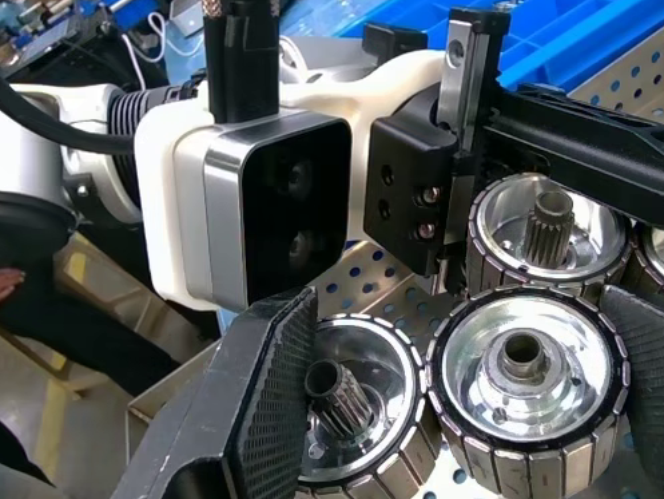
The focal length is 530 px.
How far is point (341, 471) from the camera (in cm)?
9.1
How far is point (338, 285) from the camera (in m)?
0.27
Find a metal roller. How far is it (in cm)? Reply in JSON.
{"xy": [529, 373], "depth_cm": 8.9}
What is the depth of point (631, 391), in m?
0.09
